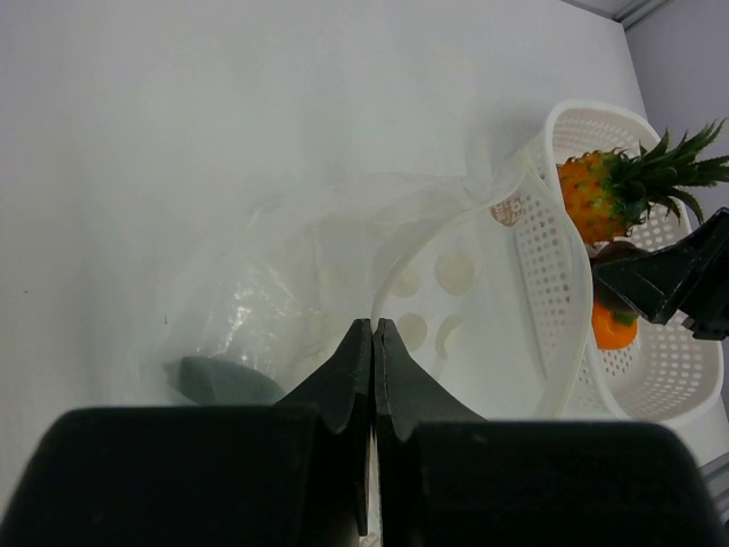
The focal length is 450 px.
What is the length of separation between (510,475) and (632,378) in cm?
62.7

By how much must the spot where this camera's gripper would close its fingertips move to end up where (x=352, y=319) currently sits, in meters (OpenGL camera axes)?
(-0.017, -0.021, -0.242)

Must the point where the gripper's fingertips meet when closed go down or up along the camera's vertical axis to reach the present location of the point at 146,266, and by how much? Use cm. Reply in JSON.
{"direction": "up", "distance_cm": 2.5}

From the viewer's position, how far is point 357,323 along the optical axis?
0.465 feet

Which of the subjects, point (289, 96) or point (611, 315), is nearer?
point (289, 96)

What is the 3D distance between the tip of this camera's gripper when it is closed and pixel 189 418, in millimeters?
116

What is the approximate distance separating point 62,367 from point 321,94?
31.3 centimetres

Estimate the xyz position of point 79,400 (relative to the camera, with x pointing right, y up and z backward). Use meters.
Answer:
(-0.190, -0.082, -0.287)

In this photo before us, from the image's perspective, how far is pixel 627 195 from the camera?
44.2 centimetres

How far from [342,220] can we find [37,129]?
0.236 meters

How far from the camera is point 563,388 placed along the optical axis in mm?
460

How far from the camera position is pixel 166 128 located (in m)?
0.350

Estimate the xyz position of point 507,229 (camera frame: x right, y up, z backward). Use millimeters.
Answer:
(156, 51, -505)

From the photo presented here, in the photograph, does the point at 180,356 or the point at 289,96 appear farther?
the point at 289,96

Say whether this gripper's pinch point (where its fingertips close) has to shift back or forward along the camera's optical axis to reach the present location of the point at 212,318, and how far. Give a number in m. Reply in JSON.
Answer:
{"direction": "forward", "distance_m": 0.187}

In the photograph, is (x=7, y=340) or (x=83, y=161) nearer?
(x=7, y=340)

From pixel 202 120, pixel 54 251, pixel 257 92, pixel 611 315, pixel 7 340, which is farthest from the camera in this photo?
pixel 611 315

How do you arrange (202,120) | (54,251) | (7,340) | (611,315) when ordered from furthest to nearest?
1. (611,315)
2. (202,120)
3. (54,251)
4. (7,340)

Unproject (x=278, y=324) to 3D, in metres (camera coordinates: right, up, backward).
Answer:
(-0.074, -0.040, -0.360)

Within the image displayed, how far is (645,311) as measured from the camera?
0.377 meters

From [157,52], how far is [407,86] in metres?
0.247

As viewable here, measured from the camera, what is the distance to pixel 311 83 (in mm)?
423

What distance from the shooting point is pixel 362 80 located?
45.4 centimetres

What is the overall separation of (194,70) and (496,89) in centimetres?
36.0

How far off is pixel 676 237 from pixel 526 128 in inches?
9.10

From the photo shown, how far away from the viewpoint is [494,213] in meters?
0.504

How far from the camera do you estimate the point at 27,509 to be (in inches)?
1.21
